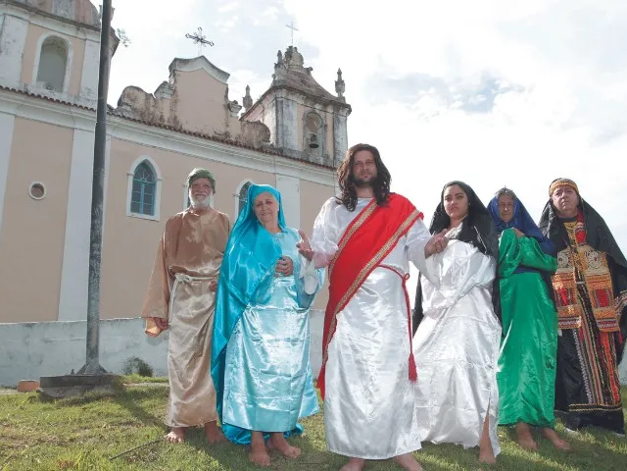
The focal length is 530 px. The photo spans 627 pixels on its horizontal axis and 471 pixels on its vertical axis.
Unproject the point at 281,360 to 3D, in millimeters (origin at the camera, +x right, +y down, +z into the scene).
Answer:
(-216, 849, 3606)

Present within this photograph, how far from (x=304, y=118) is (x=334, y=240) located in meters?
15.6

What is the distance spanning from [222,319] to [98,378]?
3044mm

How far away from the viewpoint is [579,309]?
15.3 feet

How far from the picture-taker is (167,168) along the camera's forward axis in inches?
594

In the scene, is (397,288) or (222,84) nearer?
(397,288)

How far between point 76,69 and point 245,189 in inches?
222

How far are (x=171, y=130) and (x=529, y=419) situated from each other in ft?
43.7

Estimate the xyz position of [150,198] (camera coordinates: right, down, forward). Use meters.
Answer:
(-4.55, -1.02, 14.86)

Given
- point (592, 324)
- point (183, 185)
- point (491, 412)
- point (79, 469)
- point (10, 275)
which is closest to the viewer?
point (79, 469)

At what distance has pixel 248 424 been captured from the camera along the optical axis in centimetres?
347

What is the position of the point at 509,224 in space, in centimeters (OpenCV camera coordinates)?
(163, -9, 438)

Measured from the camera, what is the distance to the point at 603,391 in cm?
446

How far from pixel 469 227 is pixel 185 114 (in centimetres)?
1382

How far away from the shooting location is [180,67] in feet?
54.6

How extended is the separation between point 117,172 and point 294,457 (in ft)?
40.6

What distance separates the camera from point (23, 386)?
648cm

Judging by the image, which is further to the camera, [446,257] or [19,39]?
[19,39]

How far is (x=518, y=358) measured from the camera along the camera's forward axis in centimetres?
412

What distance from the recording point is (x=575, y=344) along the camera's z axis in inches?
182

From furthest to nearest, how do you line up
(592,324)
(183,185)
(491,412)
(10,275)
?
(183,185) → (10,275) → (592,324) → (491,412)

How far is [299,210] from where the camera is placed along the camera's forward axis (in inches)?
673
